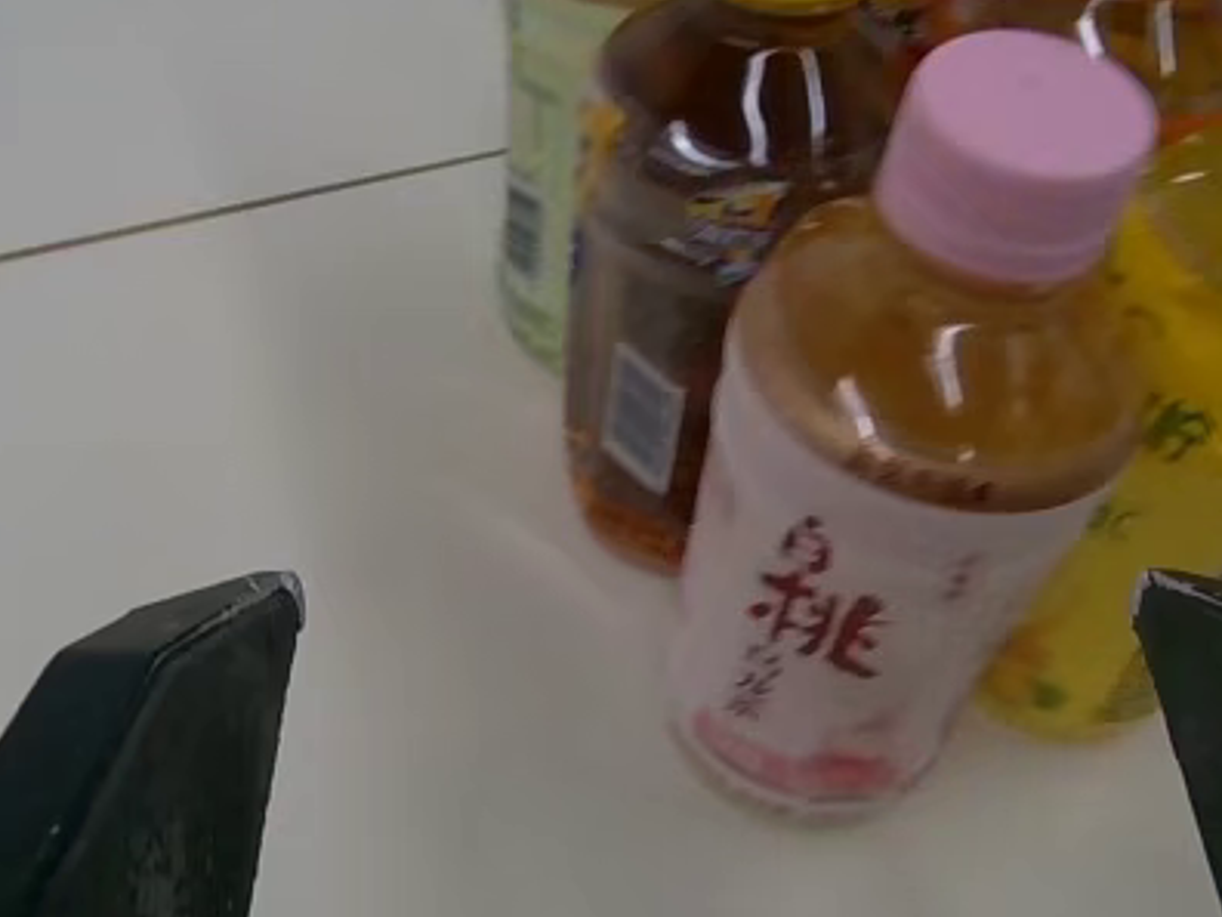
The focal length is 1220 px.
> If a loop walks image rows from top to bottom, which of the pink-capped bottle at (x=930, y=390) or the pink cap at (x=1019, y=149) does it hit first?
the pink cap
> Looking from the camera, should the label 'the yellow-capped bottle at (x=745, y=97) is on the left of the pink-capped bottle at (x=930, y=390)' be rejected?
no
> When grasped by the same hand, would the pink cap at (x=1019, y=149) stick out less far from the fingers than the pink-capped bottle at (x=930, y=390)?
yes
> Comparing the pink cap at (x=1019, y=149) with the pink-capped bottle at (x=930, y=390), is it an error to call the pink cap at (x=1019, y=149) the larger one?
yes
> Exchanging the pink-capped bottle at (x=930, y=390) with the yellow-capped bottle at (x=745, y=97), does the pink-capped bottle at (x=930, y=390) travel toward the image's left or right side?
left
